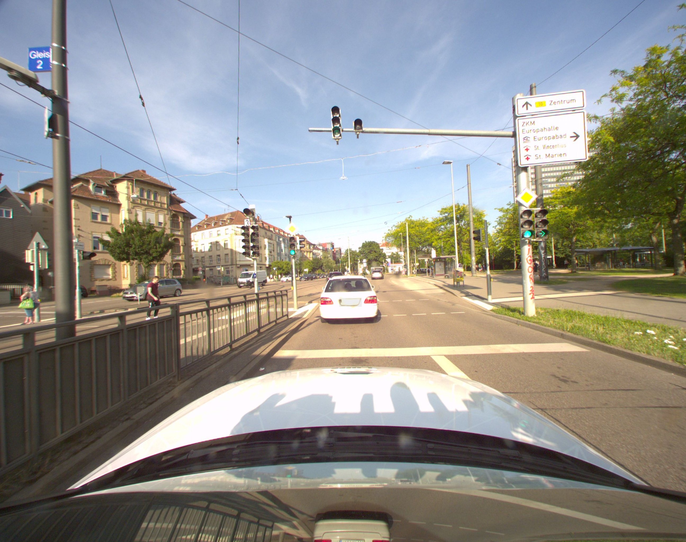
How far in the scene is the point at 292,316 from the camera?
30.8 feet

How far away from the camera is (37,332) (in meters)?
1.80

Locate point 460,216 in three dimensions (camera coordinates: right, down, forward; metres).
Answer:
(16.47, -7.59, 37.50)

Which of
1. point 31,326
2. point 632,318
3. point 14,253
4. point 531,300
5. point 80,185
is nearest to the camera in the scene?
point 31,326

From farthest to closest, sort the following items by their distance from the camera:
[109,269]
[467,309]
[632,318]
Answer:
[109,269], [467,309], [632,318]

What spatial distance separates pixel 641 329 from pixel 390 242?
56.8 metres

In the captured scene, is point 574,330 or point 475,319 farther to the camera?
point 475,319

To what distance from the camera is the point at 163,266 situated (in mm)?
39183

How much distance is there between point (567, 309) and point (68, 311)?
10277 millimetres

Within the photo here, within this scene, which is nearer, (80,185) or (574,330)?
(80,185)

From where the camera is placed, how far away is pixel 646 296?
30.7ft

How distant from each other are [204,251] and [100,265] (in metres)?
34.1

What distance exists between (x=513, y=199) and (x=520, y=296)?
20.3ft

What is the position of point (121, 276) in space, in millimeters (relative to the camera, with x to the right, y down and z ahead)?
(-31537, 976, 35767)

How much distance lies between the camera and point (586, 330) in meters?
5.40

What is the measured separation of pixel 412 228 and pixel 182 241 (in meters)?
43.9

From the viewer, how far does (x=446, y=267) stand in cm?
3133

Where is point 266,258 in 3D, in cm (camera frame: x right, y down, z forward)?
(-2203, -288, 6998)

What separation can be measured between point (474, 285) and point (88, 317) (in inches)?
753

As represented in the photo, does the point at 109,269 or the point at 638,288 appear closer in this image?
the point at 638,288

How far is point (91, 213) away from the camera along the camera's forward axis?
1323 inches

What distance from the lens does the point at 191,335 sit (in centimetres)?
348

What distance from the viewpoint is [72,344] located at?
2.02 metres
